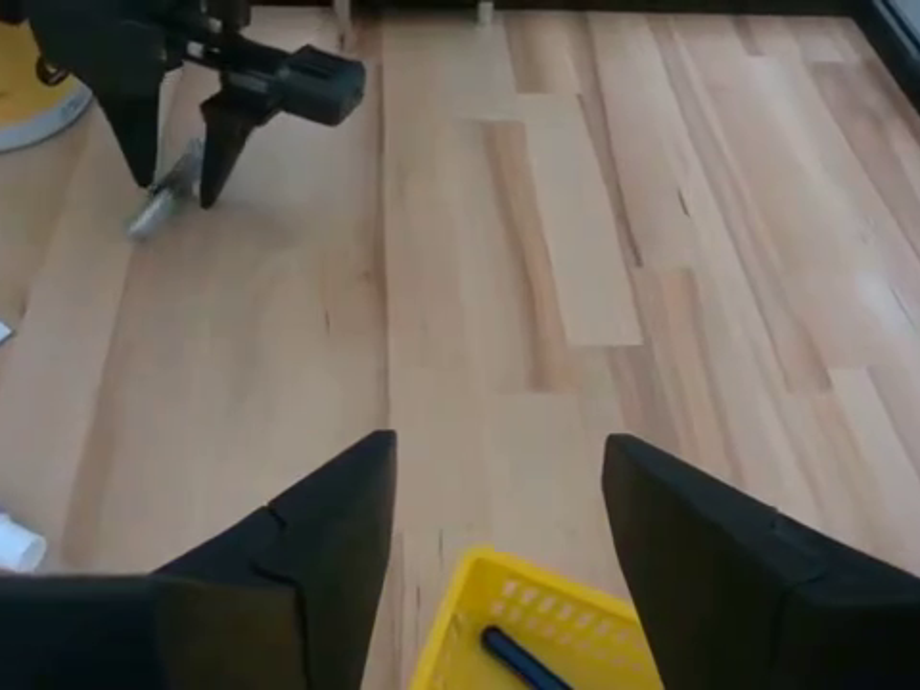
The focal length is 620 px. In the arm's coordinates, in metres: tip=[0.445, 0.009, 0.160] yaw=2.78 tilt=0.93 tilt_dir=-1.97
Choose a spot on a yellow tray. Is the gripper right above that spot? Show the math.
Yellow tray: at (541, 623)
Going straight down, the gripper lands at: (467, 597)
Gap right in the image ~ 0.029 m
Gap up in the image ~ -0.005 m
Image right, in the arm's axes = (cos(yaw), sin(yaw)) = (cos(2.78), sin(2.78)) = (-0.935, 0.354)
Image up, in the arm's axes = (-sin(yaw), cos(yaw)) = (-0.354, -0.935)
Move = gap right * image right + gap up * image up = 0.029 * (-0.935, 0.354) + (-0.005) * (-0.354, -0.935) = (-0.025, 0.015) m
Goal = tip + move = (0.445, 0.009) + (-0.025, 0.015) = (0.420, 0.024) m
Distance to move = sqrt((-0.025)**2 + 0.015**2) = 0.029 m
Lined up (within 0.02 m)? 0.029 >= 0.02, so no
